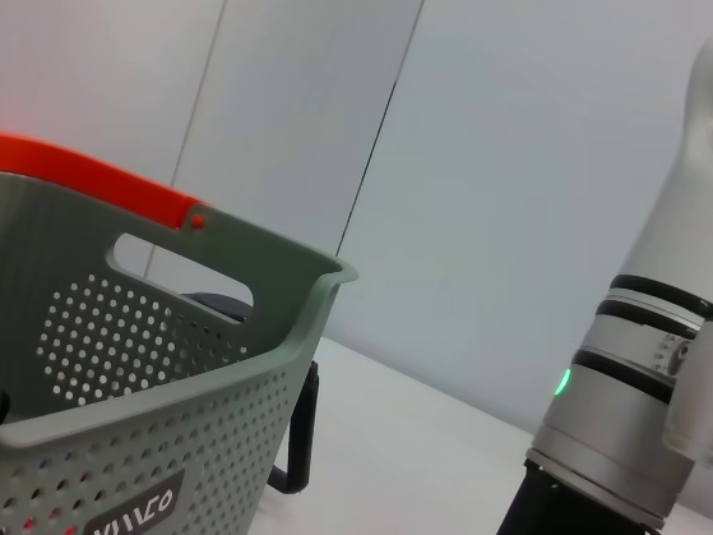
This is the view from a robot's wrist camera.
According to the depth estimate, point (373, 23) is 93 centimeters from the camera.
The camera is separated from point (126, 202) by 50 centimeters.
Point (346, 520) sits 56 centimeters from the camera.
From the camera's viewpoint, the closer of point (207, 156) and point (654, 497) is point (654, 497).
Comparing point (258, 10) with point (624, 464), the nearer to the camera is point (624, 464).
